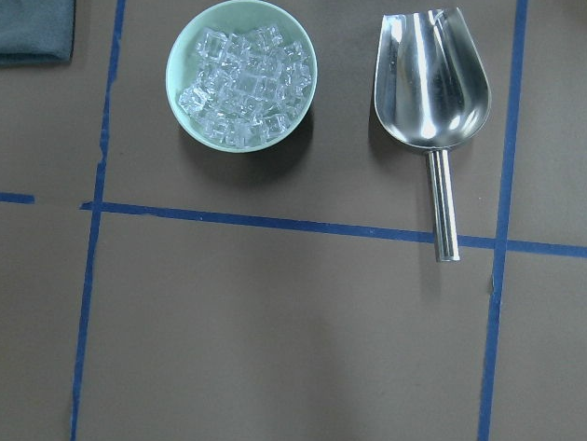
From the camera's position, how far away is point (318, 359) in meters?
0.416

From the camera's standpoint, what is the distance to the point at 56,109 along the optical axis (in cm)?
45.7

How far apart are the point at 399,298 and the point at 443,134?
15.6cm

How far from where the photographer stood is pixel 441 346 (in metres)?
0.403

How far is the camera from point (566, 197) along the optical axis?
39.3 cm

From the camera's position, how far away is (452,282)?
0.403 metres

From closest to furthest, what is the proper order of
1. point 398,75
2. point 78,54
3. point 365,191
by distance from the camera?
1. point 398,75
2. point 365,191
3. point 78,54

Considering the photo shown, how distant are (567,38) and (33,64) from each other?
0.539m

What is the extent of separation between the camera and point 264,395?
16.58 inches

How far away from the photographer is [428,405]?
0.403 meters

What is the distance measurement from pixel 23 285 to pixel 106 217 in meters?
0.117

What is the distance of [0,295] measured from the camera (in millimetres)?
459

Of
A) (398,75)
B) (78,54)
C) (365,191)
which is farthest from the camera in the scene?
(78,54)

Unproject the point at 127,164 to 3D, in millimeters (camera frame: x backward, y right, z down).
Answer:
(-446, -172, -58)

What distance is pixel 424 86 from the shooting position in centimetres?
38.7

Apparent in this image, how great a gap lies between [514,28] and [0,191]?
547mm

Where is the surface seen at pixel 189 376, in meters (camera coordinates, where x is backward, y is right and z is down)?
(-0.431, -0.104, 0.155)

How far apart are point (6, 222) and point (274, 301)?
30.1 centimetres

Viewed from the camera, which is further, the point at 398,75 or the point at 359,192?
the point at 359,192

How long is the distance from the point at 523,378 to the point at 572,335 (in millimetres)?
59

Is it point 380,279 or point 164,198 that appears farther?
point 164,198

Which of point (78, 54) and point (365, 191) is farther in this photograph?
point (78, 54)

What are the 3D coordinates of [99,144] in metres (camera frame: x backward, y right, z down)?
(-0.450, -0.203, -0.080)
